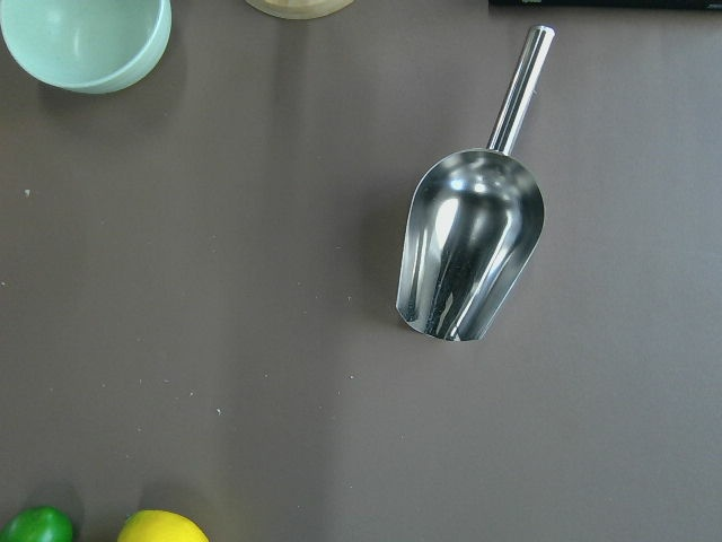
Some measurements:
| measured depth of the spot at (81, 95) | 46.0 centimeters |
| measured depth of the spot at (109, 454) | 43.7 centimeters |
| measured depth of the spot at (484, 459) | 41.4 centimeters |
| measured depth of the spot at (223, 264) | 44.0 centimeters |
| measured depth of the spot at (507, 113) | 38.6 centimeters |
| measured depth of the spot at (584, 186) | 42.3 centimeters |
